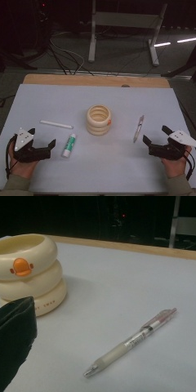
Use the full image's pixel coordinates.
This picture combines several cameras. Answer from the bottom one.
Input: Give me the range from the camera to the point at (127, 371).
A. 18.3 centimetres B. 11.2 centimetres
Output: A
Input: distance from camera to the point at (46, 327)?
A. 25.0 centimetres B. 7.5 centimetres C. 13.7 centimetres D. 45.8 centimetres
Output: A
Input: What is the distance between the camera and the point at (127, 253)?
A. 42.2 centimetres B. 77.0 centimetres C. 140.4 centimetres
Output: A
